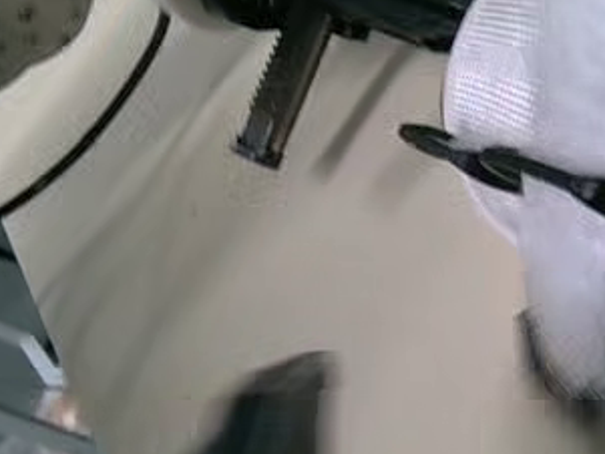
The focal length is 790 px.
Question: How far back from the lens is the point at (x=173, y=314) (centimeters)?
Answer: Somewhere near 26.3 cm.

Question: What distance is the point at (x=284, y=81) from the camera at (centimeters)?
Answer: Roughly 21.3 cm from the viewpoint.

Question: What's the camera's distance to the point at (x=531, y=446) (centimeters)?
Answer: I'd estimate 14.4 cm.

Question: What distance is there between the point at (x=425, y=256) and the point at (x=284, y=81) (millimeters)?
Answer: Around 61 mm.

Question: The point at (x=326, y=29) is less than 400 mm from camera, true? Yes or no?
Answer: Yes

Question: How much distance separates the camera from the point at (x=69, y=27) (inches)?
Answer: Its depth is about 10.0 in.

